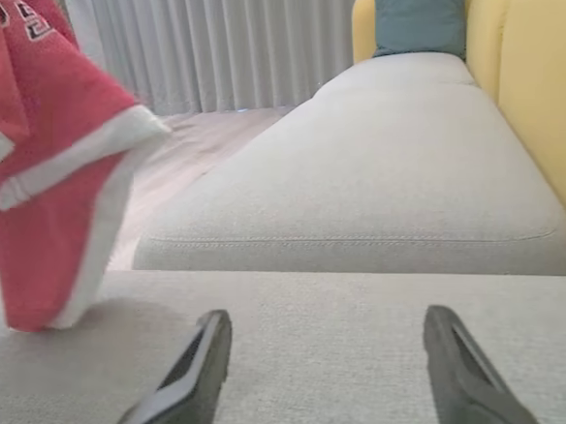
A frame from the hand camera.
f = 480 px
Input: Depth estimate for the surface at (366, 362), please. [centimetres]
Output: 25.1 cm
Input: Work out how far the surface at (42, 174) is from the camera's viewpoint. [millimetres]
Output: 281 mm
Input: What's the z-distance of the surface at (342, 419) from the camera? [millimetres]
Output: 211 mm
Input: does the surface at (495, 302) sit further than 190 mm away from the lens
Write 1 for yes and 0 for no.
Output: 1
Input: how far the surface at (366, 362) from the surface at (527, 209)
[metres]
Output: 0.375 m
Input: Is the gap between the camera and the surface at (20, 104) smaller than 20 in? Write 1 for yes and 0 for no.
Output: 1
